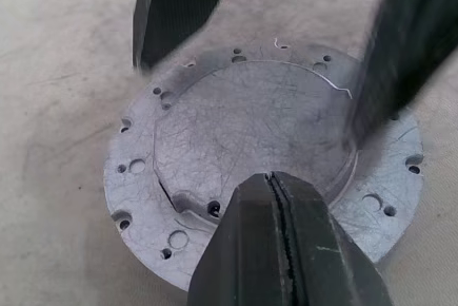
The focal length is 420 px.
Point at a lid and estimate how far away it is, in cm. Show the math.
Position in the image: (261, 160)
Edge pixels: (104, 183), (421, 137)
Size in the image = √((421 − 104)² + (183 − 137)²) = 320 px
Physical size ≈ 9.5 cm
Distance from the camera = focal length × physical size ÷ size in the image = 420 × 9.5 ÷ 320 = 12.5 cm
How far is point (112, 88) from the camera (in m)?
0.163
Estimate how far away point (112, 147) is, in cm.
13.5
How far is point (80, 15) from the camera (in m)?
0.196
